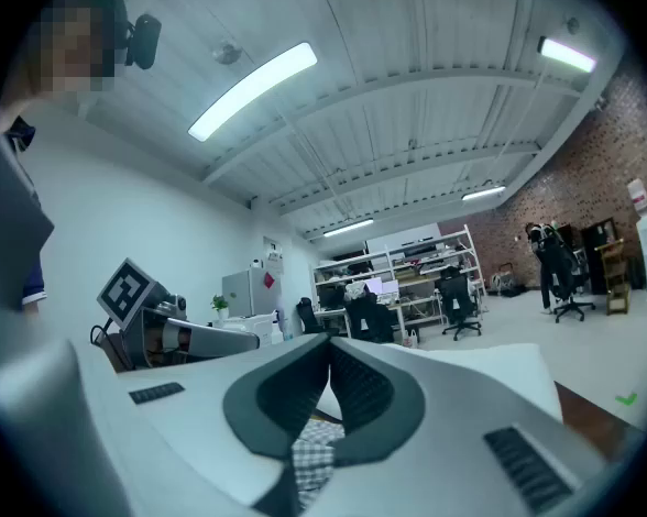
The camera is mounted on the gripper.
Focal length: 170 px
Question: I want to know how far the point at x=380, y=306 is from the camera. Report lengths in feet. No need to be exact. Number only.
Answer: 7

Question: Which would the camera see as farther away: the point at x=304, y=102 or the point at x=465, y=278?
Answer: point at x=465, y=278

Question: Quick one: depth of the point at x=318, y=319 (feet)? No need to be exact. Number only.
Answer: 12

Question: depth from camera for the point at x=363, y=166
Report lengths in feet. No need to be exact. Number only.
Answer: 8

Question: What depth would a depth sensor at the camera report for the point at x=410, y=160 (feet)? No need to be exact. Number only.
Answer: 7

Question: Please determine how far apart the point at x=380, y=306 and the point at x=410, y=160 are. Report lengths in feet. No need to be exact. Number only.
Answer: 8

Question: Give me the range from the camera to the point at x=352, y=330. Report lengths in feet. No need to be exact. Number only.
Answer: 8

